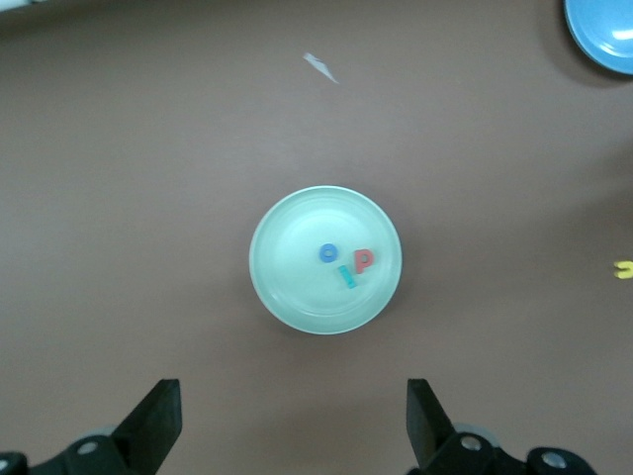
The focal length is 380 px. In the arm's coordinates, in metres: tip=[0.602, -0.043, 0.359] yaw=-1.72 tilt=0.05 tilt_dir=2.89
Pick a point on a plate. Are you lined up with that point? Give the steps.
Plate: at (326, 252)
Spot straight below the gripper: (313, 250)
Offset right in the image: about 0.018 m
Offset up in the image: about -0.004 m
Image right, in the arm's axes = (cos(yaw), sin(yaw)) = (cos(-1.72), sin(-1.72)) = (-0.149, -0.989)
Image up, in the arm's axes = (-sin(yaw), cos(yaw)) = (0.989, -0.149)
Move = offset right * image right + offset up * image up = 0.018 * (-0.149, -0.989) + (-0.004) * (0.989, -0.149) = (-0.007, -0.017) m
Target = tip + move = (0.602, -0.043) + (-0.007, -0.017) = (0.595, -0.060) m
Distance to move = sqrt((-0.007)^2 + (-0.017)^2) = 0.018 m
Lined up (within 0.02 m)? 0.018 < 0.02, so yes
